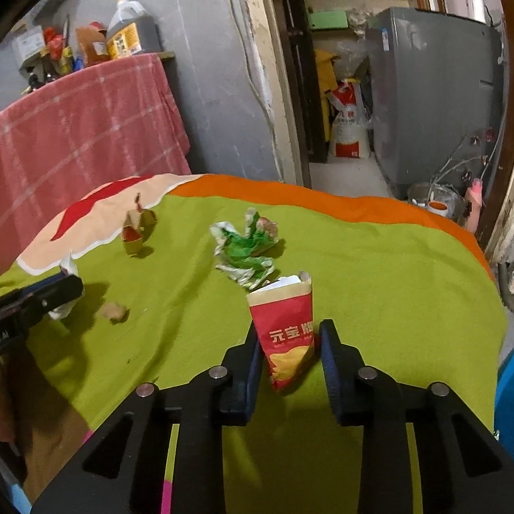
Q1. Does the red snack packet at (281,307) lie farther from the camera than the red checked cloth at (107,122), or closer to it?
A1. closer

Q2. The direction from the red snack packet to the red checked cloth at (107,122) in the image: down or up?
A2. up

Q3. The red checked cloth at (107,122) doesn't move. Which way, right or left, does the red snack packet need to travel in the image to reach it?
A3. left

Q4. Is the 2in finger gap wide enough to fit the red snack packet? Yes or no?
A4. yes

